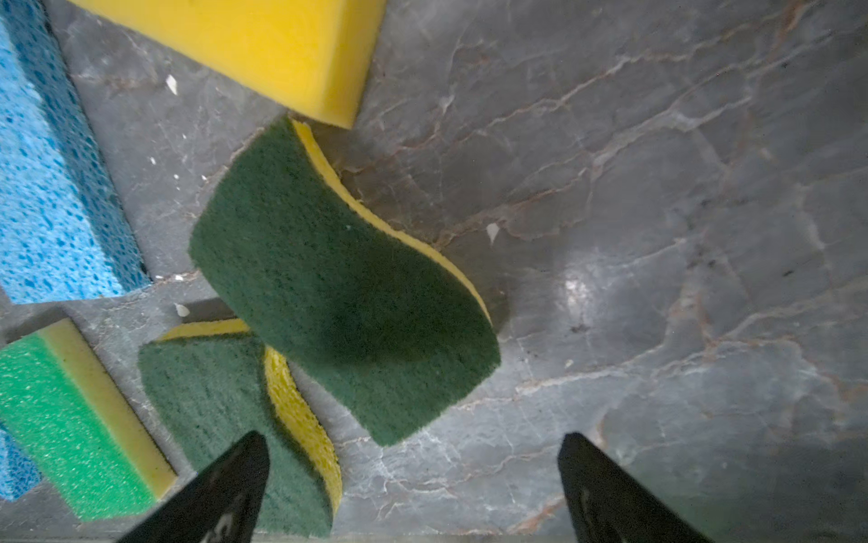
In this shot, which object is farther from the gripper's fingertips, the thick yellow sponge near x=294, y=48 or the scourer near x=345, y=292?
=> The thick yellow sponge.
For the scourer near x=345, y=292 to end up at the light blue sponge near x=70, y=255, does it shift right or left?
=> Left.
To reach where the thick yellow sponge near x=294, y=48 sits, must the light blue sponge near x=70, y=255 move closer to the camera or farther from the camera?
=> Closer.
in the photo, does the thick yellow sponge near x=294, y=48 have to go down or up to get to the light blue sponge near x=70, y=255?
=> Down.
